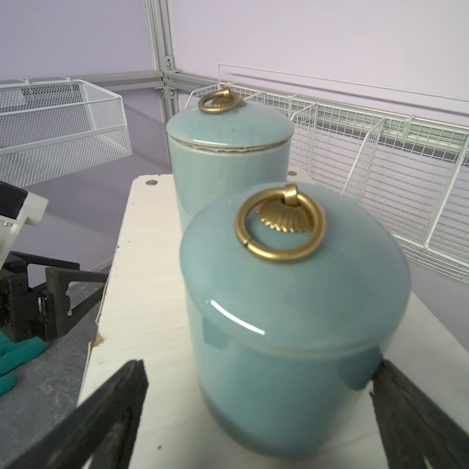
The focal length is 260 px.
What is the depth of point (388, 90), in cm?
38.2
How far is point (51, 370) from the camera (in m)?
0.464
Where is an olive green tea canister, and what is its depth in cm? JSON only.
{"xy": [228, 137], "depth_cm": 14.1}
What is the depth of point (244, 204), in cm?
8.8
